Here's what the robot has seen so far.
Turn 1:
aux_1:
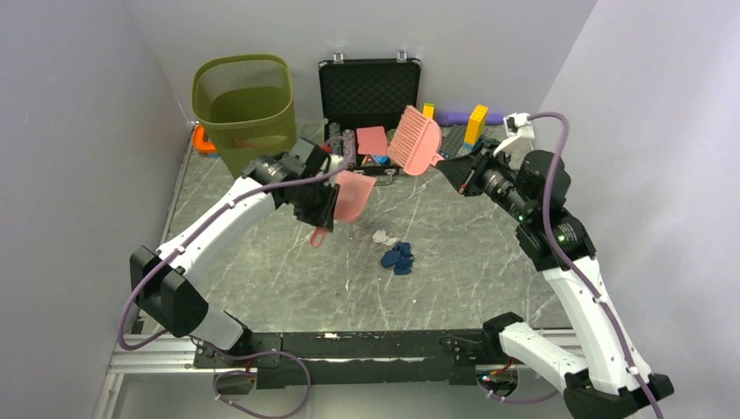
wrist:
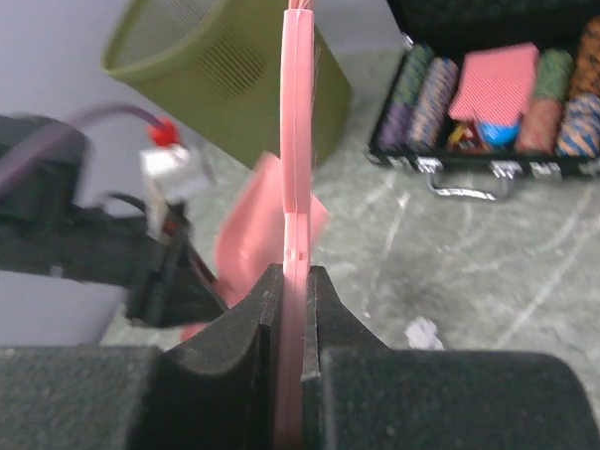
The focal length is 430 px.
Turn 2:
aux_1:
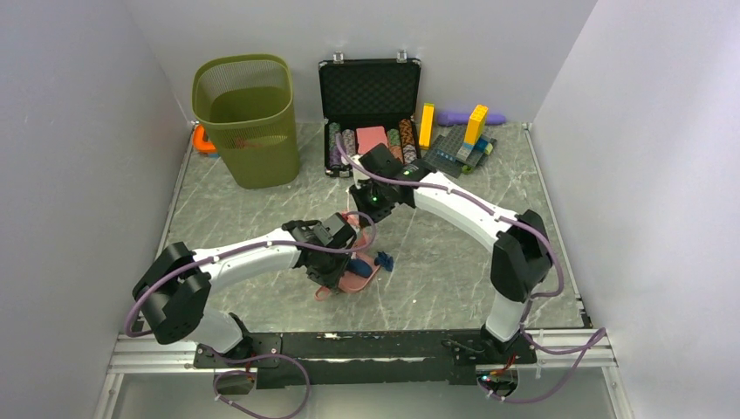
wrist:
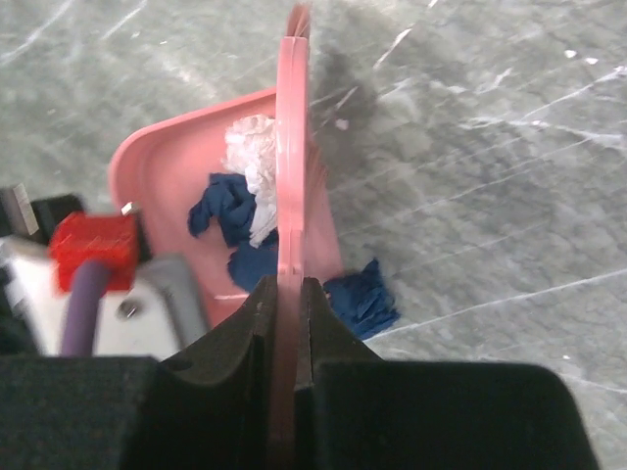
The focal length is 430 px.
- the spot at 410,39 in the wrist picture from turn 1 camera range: 0.651 m
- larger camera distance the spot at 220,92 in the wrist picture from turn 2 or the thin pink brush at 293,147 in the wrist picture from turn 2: the spot at 220,92 in the wrist picture from turn 2
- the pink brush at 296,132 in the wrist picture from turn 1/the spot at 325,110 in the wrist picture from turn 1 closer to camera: the pink brush at 296,132 in the wrist picture from turn 1
